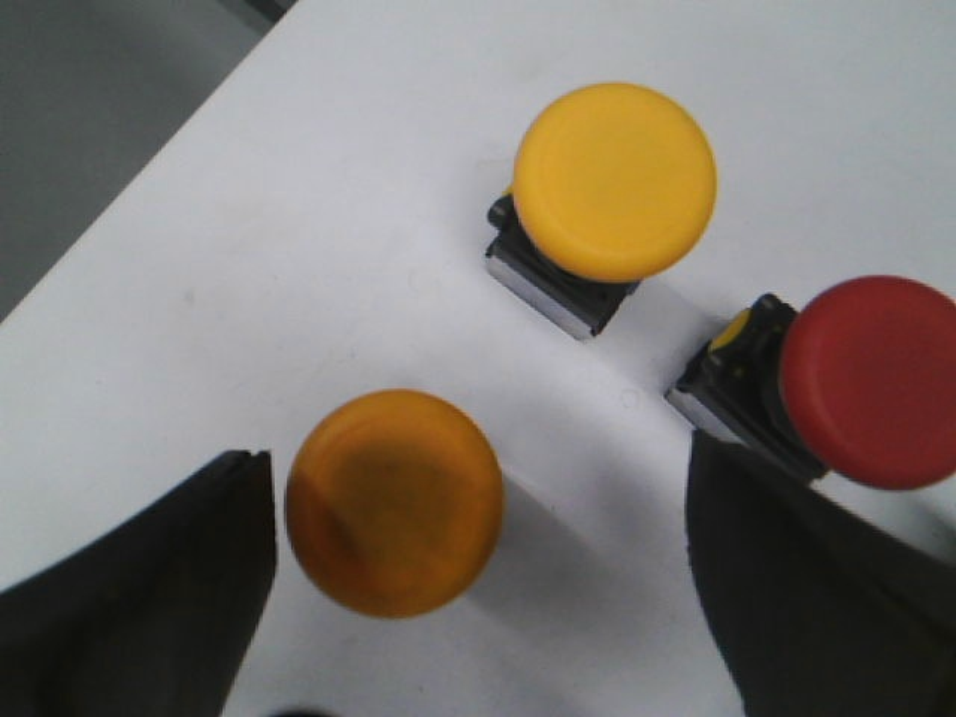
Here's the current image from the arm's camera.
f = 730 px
**To pick up the yellow button at (616, 172), how wide is it across? Measure in centimetres.**
3.8 cm.

**what is distance of the yellow button at (616, 172) to the camera
Measure in centimetres.**
13.8 cm.

**how far away is the red button at (868, 362) from the camera in this shot
Measure in centimetres.**
13.3 cm.

**distance from the yellow button at (616, 172) to the red button at (868, 362)? Measure in centimetres.**
5.7 cm.

